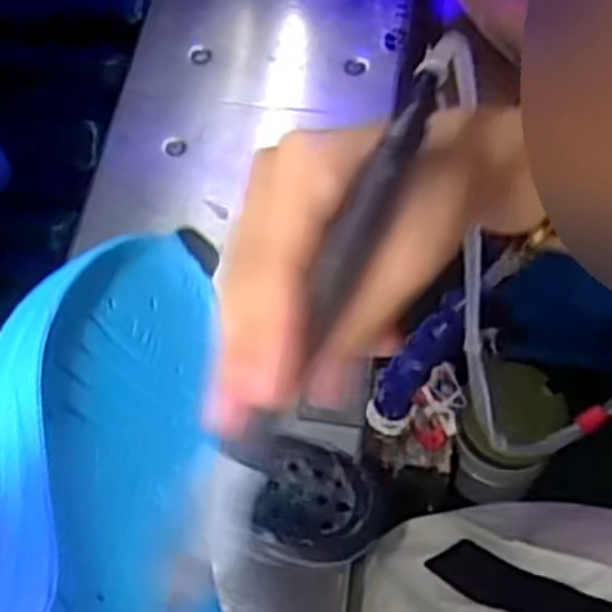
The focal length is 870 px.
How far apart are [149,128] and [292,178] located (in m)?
0.515

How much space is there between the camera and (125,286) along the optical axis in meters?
0.339

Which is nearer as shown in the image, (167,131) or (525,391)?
(525,391)

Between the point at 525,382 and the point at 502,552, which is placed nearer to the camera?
the point at 502,552

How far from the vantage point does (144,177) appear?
0.695m

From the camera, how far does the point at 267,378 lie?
9.45 inches

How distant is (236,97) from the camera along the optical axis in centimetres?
74.9

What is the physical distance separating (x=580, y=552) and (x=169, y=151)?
0.442m

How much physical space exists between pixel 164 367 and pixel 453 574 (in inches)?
10.11

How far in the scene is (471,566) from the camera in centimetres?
51.9

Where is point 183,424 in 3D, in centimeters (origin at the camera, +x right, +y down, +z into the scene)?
(-4.9, 4.6, 33.9)

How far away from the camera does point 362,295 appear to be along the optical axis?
0.260 m

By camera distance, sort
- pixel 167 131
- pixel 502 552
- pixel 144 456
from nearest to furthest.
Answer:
1. pixel 144 456
2. pixel 502 552
3. pixel 167 131

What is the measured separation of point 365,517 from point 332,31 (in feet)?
1.537

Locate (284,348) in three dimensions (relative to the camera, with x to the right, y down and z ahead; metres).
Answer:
(-0.007, 0.012, 0.240)

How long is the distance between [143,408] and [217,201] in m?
0.380

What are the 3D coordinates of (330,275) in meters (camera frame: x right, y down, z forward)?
(0.006, -0.009, 0.254)

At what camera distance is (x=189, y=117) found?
0.733 metres

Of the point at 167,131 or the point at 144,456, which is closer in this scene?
the point at 144,456

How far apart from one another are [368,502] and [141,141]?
372 mm

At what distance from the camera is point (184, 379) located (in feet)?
1.155

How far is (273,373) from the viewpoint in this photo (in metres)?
0.240

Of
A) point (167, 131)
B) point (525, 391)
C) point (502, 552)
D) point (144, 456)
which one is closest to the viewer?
point (144, 456)
